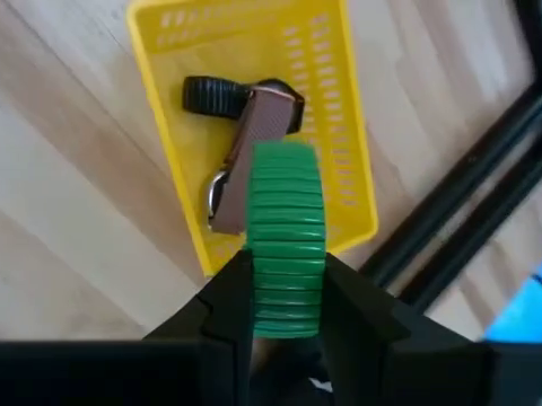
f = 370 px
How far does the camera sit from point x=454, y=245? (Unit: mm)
343 mm from the camera.
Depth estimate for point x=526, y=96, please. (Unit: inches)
Around 14.1 in.
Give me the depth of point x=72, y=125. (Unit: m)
Roughly 0.198 m from the viewpoint.
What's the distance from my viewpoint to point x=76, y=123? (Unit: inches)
I'd estimate 7.8 in.
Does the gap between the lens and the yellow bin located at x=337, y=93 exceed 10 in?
no
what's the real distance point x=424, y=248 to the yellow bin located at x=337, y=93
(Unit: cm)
Looks like 17.3 cm.
